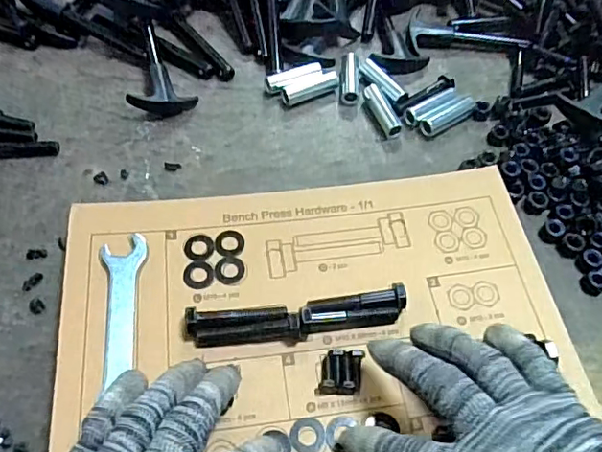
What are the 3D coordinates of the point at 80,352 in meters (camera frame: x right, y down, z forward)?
(-0.126, 0.073, 0.316)

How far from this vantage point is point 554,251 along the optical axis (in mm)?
404

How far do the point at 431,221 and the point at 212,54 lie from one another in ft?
0.87

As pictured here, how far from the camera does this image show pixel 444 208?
38.7 cm

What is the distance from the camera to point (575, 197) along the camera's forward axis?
418 mm

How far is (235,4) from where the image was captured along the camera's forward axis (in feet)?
1.72

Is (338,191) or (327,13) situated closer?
(338,191)

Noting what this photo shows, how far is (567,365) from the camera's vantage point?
1.071ft

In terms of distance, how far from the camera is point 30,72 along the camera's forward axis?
49.2cm

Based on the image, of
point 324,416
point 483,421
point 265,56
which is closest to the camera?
point 483,421

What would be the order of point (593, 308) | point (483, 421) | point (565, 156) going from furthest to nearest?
point (565, 156) > point (593, 308) > point (483, 421)

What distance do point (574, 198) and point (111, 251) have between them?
1.101 feet

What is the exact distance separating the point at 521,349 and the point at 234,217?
0.20 metres

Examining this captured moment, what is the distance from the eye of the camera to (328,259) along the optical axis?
36.5cm

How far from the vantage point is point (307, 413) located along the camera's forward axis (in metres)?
0.31

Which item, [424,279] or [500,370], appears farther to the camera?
[424,279]

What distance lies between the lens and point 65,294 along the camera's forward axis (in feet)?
1.10

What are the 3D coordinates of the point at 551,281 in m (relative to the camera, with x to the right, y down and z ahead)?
(0.179, 0.039, 0.394)

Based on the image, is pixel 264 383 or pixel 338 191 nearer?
pixel 264 383

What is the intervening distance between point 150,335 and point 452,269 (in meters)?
0.20

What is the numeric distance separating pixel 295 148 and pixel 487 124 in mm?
166

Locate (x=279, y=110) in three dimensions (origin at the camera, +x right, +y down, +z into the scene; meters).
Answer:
(-0.019, -0.100, 0.476)

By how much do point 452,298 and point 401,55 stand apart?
25.0 centimetres
